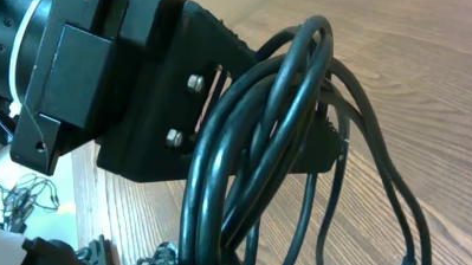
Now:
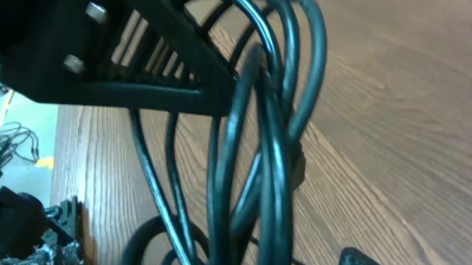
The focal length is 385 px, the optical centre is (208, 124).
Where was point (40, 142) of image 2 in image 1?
[58, 189]
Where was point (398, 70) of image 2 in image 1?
[389, 57]
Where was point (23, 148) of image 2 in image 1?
[42, 197]
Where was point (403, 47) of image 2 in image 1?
[391, 35]
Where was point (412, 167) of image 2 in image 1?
[419, 149]
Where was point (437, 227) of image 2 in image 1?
[454, 203]
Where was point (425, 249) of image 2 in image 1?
[446, 226]
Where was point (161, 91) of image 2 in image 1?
moved
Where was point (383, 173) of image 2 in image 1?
[393, 159]
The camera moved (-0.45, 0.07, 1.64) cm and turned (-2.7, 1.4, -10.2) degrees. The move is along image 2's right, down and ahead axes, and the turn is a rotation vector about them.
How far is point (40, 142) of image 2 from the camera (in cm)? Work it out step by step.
Same point in image 1: (58, 189)
Lens distortion: small
Without the rotation = (58, 189) rotated by (2.7, -1.4, 10.2) degrees = (40, 143)
Parallax in y = 143 − 142 = 1 px, too small to triangulate
Depth ≈ 249.4 cm
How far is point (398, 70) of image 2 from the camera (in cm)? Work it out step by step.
Same point in image 1: (389, 57)
Lens distortion: small
Without the rotation = (389, 57) rotated by (2.7, -1.4, 10.2) degrees = (389, 71)
Parallax in x = 389 − 398 = -9 px, too small to triangulate
Depth ≈ 57.4 cm
